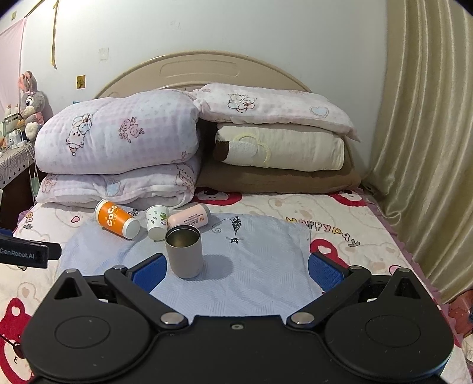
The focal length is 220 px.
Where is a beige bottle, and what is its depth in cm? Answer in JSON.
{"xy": [196, 216], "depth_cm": 58.8}
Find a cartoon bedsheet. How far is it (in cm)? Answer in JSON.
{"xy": [347, 232], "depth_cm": 66.8}
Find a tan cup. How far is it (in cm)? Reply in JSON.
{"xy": [183, 240], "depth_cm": 46.0}
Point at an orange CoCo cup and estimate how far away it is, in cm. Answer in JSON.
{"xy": [111, 216], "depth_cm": 53.9}
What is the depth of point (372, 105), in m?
1.094
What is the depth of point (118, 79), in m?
0.917
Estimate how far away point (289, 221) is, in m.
0.708
